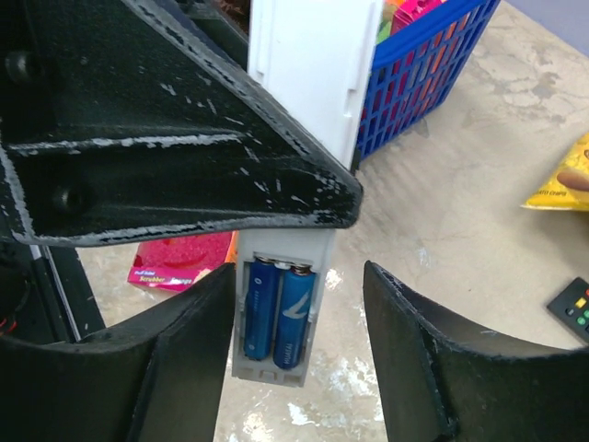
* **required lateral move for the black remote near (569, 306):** Right.
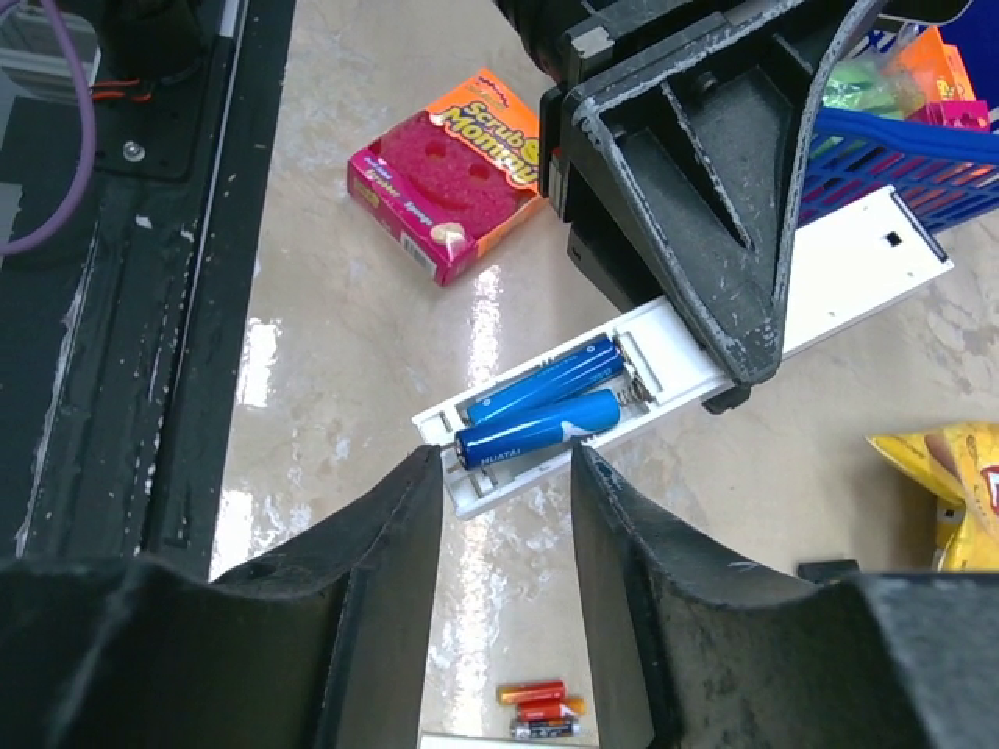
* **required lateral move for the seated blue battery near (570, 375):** Right.
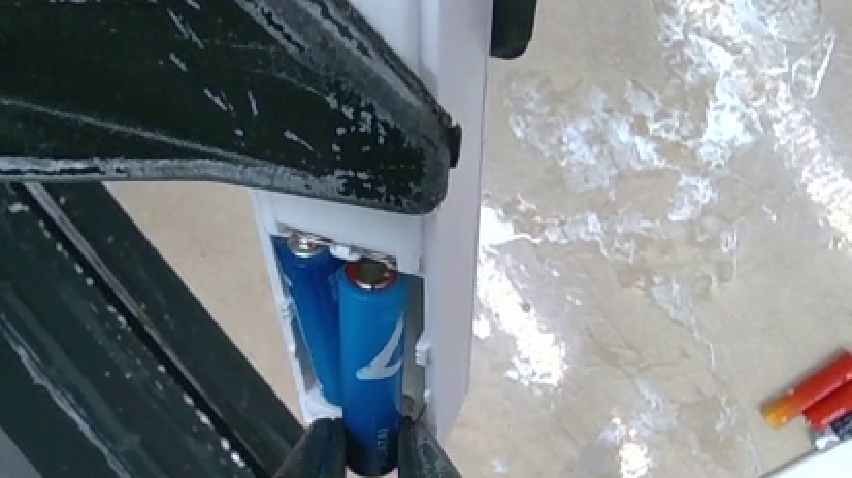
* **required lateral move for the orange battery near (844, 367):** Right.
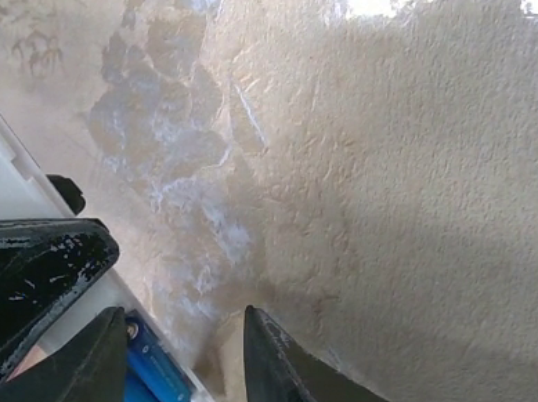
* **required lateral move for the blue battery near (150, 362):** Left.
